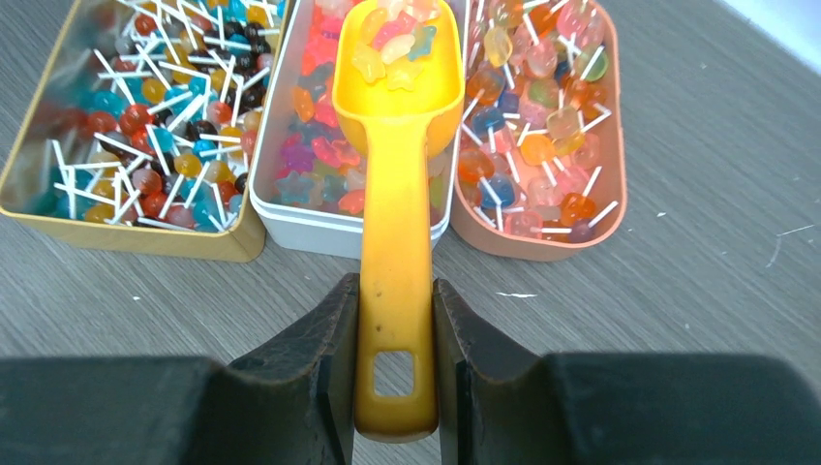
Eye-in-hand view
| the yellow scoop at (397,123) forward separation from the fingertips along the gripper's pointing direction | 53 millimeters |
